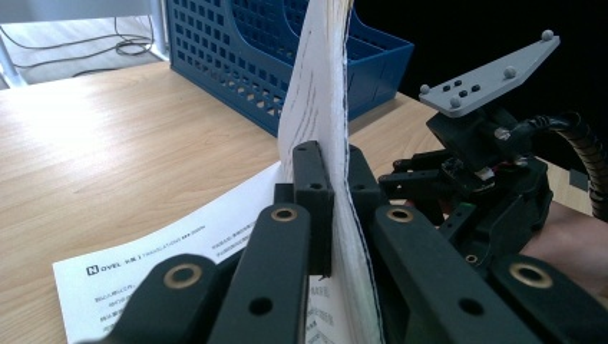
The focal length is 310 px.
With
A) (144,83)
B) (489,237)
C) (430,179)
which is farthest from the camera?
(144,83)

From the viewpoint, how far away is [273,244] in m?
0.066

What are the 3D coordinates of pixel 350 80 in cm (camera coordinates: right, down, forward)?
(5.6, -10.9, 37.3)

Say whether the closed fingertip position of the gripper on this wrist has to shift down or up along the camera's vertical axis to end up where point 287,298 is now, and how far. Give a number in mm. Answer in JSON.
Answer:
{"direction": "down", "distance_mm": 20}

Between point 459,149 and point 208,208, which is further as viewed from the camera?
point 208,208

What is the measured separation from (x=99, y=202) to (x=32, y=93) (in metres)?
0.211

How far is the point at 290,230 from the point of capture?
71mm

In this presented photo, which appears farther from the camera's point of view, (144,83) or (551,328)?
(144,83)

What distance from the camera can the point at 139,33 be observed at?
199.5 cm

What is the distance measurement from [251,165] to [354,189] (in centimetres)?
24.8

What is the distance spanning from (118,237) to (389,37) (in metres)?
0.439

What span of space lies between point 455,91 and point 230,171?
0.699ft

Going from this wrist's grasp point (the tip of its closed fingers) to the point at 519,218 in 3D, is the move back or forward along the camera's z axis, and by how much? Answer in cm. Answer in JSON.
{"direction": "forward", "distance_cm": 5.7}

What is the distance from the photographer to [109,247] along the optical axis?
8.89 inches

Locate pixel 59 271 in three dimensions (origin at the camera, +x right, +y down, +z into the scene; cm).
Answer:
(-16.3, 6.6, 20.5)

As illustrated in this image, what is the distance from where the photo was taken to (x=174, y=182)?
0.287 m

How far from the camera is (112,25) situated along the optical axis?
2072 millimetres

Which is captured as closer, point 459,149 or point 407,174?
point 459,149

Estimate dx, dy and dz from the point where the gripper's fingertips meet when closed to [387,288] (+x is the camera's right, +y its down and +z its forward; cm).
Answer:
(1.0, 2.6, -3.7)

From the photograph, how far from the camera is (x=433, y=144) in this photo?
419 millimetres

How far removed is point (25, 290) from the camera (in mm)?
194

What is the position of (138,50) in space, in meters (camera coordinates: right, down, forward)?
(-0.997, -0.730, 1.860)

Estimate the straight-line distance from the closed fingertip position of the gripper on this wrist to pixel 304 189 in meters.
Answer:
0.028

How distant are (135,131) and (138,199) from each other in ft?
0.349

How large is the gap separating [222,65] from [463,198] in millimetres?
314

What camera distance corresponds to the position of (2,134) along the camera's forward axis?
29.8 cm

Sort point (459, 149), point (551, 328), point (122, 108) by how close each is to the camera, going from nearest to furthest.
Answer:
point (551, 328)
point (459, 149)
point (122, 108)
